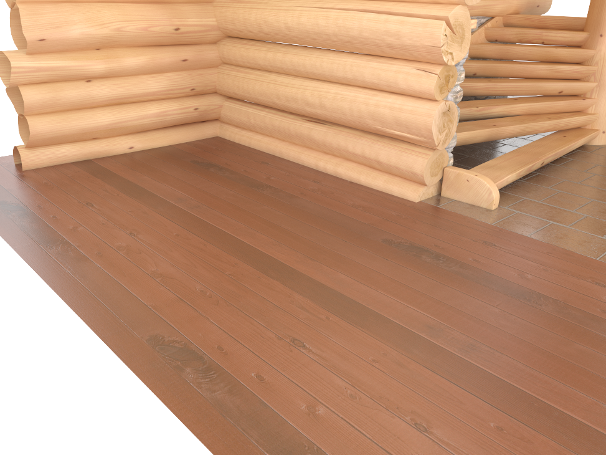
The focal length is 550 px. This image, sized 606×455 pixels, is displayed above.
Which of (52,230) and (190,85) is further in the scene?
(190,85)

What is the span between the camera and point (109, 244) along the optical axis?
13.1 feet

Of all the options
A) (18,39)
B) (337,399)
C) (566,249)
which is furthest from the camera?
(18,39)

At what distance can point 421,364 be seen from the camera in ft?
9.16

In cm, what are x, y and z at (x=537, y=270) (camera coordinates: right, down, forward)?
(159, 29, 377)

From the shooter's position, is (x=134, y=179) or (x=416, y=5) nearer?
(x=416, y=5)

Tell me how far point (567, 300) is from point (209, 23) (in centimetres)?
482

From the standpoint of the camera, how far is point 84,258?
3784mm

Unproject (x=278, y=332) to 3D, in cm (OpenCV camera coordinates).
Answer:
(-14, 57, 302)

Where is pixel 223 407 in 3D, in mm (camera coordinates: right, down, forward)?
(-355, 809, 2470)

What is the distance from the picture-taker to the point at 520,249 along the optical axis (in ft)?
13.3

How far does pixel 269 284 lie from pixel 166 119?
140 inches

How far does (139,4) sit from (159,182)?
6.66 feet

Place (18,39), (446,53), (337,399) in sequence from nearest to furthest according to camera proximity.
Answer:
(337,399) → (446,53) → (18,39)

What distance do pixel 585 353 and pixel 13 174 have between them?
512 cm

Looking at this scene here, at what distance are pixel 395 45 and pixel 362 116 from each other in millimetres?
721

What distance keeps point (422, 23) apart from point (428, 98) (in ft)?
2.00

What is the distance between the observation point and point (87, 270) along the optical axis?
3621 millimetres

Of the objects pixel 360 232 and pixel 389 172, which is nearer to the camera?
pixel 360 232

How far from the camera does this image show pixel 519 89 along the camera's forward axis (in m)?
6.52

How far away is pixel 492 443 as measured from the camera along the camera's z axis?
2.31 metres

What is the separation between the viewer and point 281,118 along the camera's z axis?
6.12m

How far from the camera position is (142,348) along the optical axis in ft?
9.40
